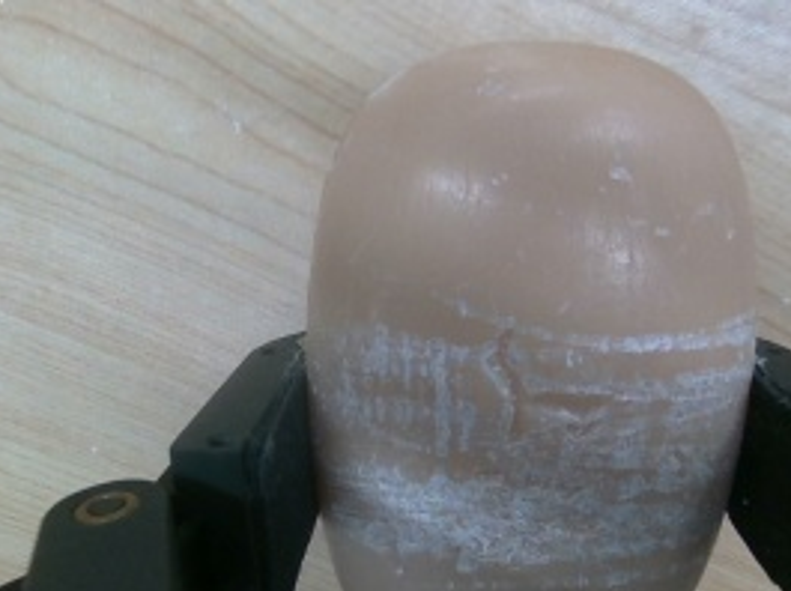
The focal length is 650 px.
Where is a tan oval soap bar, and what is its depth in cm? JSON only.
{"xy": [529, 338], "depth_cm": 6.7}
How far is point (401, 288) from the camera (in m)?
0.068
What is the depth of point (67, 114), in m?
0.111
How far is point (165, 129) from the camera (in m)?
0.111
